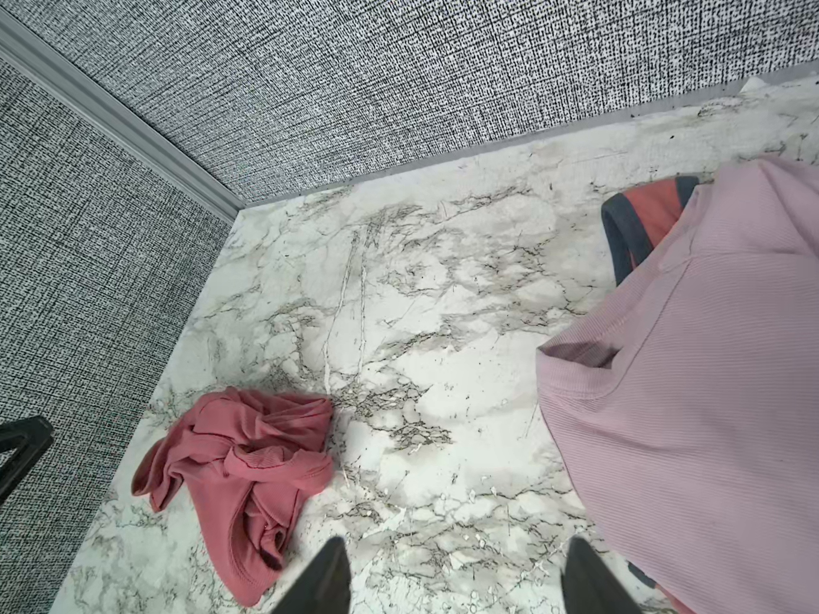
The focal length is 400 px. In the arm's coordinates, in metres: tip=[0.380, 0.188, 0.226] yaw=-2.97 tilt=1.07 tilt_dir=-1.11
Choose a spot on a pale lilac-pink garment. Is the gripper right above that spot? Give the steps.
Pale lilac-pink garment: pixel (791, 399)
Where the gripper would land: (605, 575)
Error right in the picture ≈ 0.108 m
Error up in the picture ≈ 0.062 m
Picture right, in the arm's axes = (cos(yaw), sin(yaw)) = (cos(-2.97), sin(-2.97)) = (-0.985, -0.171)
Picture up, in the arm's axes = (-sin(yaw), cos(yaw)) = (0.171, -0.985)
Move = error right · picture right + error up · picture up = 0.108 · (-0.985, -0.171) + 0.062 · (0.171, -0.985) = (-0.096, -0.080) m
Goal = tip + move = (0.380, 0.188) + (-0.096, -0.080) = (0.284, 0.108) m
Length of the move = √((-0.096)² + (-0.080)²) = 0.125 m
Lined up (within 0.02 m)? 0.125 ≥ 0.02, so no
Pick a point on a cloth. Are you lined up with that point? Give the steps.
Cloth: pixel (248, 458)
Where the gripper would land: (605, 575)
Error right in the picture ≈ -0.280 m
Error up in the picture ≈ 0.090 m
Picture right, in the arm's axes = (cos(yaw), sin(yaw)) = (cos(-2.97), sin(-2.97)) = (-0.985, -0.171)
Picture up, in the arm's axes = (-sin(yaw), cos(yaw)) = (0.171, -0.985)
Move = error right · picture right + error up · picture up = -0.280 · (-0.985, -0.171) + 0.090 · (0.171, -0.985) = (0.291, -0.041) m
Goal = tip + move = (0.380, 0.188) + (0.291, -0.041) = (0.671, 0.147) m
Length of the move = √(0.291² + (-0.041)²) = 0.294 m
Lined up (within 0.02 m)? 0.294 ≥ 0.02, so no
